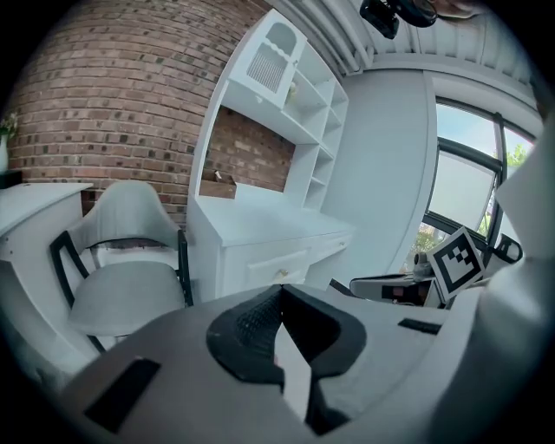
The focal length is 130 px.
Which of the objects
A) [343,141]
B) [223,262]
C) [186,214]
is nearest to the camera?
[223,262]

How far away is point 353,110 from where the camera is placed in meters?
1.076

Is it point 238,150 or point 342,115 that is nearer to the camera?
point 238,150

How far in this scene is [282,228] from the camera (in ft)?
1.372

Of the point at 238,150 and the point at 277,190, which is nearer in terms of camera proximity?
the point at 238,150

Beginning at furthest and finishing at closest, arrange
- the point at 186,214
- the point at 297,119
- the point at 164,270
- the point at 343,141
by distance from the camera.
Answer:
the point at 343,141, the point at 297,119, the point at 186,214, the point at 164,270

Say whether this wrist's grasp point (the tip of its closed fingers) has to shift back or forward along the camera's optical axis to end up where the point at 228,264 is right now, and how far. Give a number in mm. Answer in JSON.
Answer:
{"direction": "forward", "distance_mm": 151}

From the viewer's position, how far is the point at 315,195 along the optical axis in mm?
1181

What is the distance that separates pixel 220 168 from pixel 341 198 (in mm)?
1102

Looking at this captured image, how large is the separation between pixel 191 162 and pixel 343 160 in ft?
4.344

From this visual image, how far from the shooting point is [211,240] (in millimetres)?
282

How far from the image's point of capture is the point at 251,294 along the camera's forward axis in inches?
3.44

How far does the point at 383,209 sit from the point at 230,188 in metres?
1.244

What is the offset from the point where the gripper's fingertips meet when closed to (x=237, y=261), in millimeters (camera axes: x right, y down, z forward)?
(-98, 35, 164)

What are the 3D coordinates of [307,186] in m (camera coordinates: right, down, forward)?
(0.213, -0.259, 0.930)

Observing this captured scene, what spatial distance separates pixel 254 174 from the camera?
0.945 meters

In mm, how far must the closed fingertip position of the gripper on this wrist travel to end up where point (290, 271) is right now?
367

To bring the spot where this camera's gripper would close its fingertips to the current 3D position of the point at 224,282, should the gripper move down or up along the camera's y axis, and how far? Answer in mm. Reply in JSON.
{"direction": "down", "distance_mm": 86}

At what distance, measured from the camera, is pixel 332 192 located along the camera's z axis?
4.189 feet

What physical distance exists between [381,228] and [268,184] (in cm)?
108.2

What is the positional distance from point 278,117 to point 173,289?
0.966 meters

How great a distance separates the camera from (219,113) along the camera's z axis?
2.033 feet

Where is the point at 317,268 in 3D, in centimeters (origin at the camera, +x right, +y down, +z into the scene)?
(36.1, 43.3, 113.6)

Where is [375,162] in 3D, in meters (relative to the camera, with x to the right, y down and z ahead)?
(0.914, -0.552, 1.004)

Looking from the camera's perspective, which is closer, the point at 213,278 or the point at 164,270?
the point at 213,278

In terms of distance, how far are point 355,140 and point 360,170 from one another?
0.327 meters

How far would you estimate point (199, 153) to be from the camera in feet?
1.506
